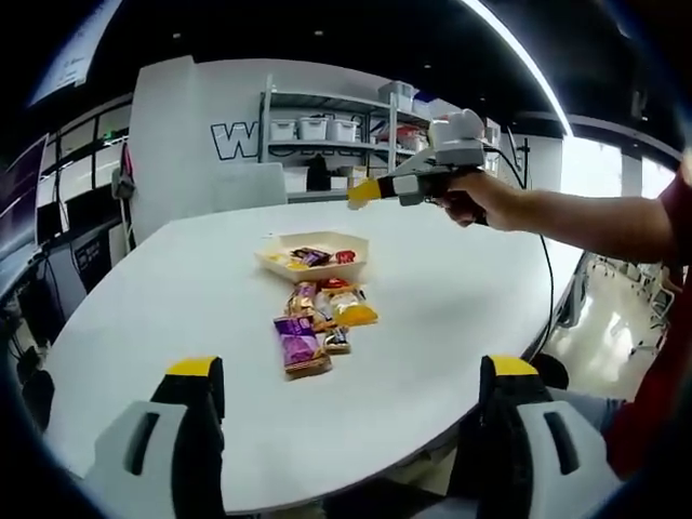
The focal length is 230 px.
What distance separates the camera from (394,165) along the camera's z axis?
246.9 centimetres

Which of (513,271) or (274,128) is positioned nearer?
(513,271)

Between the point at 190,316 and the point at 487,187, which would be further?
the point at 190,316

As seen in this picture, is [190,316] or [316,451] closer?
[316,451]

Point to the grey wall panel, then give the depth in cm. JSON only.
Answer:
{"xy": [195, 129], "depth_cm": 183.3}

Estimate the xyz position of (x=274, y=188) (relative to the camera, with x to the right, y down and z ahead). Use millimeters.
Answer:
(-460, -426, 1279)

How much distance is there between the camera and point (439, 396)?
161 millimetres

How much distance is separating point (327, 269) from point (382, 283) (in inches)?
3.64

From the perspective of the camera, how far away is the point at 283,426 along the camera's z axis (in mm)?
134

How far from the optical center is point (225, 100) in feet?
6.27

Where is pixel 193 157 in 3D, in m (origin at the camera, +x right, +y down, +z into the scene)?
(-1.786, -1.158, 1.944)

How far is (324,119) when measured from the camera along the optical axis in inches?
79.82

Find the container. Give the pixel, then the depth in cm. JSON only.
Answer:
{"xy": [314, 257], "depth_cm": 40.5}

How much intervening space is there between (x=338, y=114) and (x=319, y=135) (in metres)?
0.87

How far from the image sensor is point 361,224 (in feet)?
2.48

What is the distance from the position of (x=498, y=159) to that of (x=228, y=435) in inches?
223.16

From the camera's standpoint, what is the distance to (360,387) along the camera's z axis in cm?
17.6

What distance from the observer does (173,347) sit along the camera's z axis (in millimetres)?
188

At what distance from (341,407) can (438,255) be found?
1.342 feet
